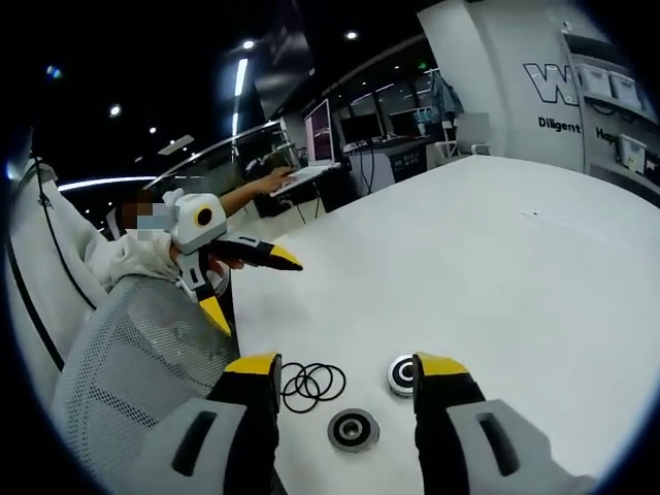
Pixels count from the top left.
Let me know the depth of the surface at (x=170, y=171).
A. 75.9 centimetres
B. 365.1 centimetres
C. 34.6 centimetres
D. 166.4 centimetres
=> B. 365.1 centimetres
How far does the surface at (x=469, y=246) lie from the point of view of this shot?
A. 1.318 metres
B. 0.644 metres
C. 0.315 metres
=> C. 0.315 metres
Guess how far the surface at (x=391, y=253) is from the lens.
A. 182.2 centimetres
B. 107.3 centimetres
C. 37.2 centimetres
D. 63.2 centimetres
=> C. 37.2 centimetres
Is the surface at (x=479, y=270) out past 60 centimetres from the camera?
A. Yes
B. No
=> B. No
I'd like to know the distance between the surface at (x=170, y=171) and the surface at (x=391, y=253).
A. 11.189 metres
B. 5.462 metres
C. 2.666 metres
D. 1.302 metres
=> B. 5.462 metres
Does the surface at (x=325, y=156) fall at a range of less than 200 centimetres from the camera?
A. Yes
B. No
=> A. Yes
